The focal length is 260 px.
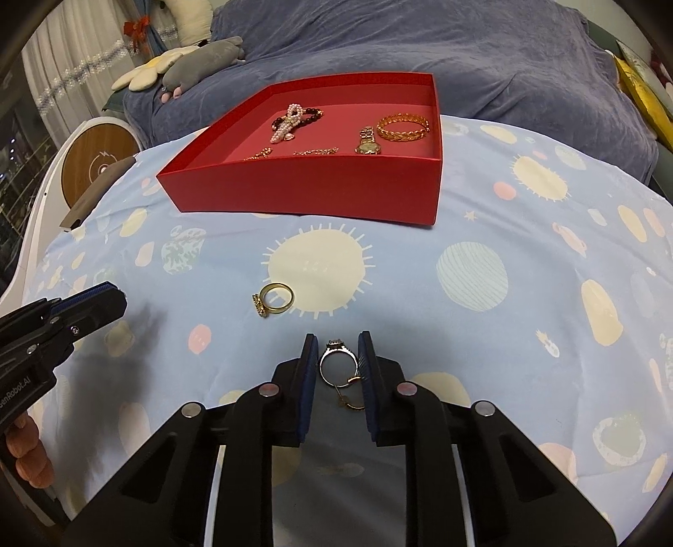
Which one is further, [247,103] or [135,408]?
[247,103]

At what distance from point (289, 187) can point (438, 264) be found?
10.6cm

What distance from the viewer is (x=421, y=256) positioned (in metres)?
0.151

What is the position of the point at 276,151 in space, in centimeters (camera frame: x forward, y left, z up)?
(25.6, 6.6, 13.3)

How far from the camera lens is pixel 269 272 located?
0.160 m

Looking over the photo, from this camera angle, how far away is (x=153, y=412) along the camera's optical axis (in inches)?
4.48

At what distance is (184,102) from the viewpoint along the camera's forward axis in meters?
0.737

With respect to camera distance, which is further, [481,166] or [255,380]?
[481,166]

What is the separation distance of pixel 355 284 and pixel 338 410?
0.069m

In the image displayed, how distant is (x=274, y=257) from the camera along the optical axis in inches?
6.53

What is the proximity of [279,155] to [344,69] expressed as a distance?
55.9 centimetres

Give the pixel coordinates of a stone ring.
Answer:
(339, 363)

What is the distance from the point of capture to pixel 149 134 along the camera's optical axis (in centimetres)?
84.1

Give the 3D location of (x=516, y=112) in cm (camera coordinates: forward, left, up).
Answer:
(47.5, -49.1, 43.7)

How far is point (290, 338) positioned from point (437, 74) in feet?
2.400

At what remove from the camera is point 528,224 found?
0.149m

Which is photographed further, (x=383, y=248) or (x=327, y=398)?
(x=383, y=248)

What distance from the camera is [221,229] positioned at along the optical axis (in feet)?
0.627
